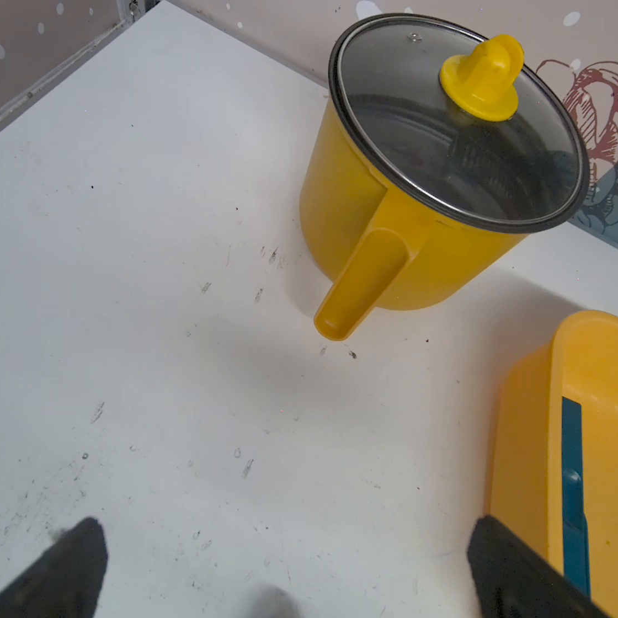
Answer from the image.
> If the image were mirrored left to right before planning, on which side, left or right, would the yellow knob appear?
left
> Would the yellow knob be in the half of this photo touching the neighbouring image if the neighbour went on the right?
yes
> Rotating the picture 90 degrees counterclockwise, which would sit farther left, the handle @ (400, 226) or the yellow knob?
the yellow knob
